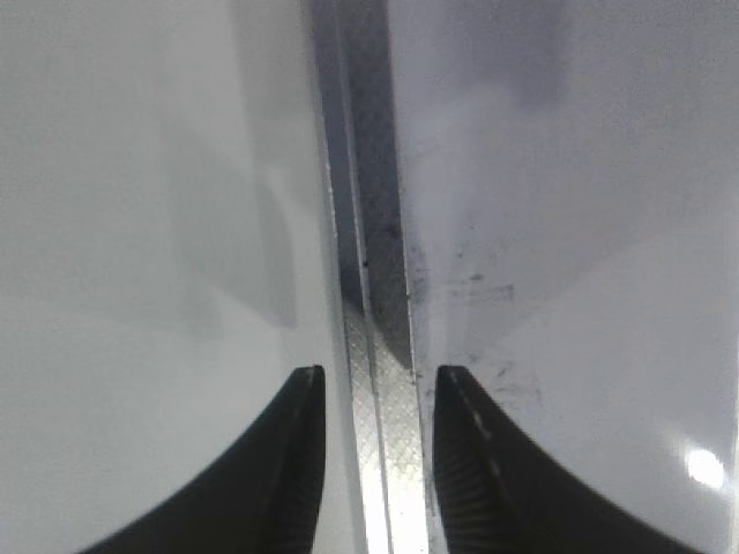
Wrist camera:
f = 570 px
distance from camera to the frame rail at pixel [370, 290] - 0.132 m
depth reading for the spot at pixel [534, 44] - 0.124 m
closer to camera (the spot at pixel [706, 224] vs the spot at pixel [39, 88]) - the spot at pixel [39, 88]
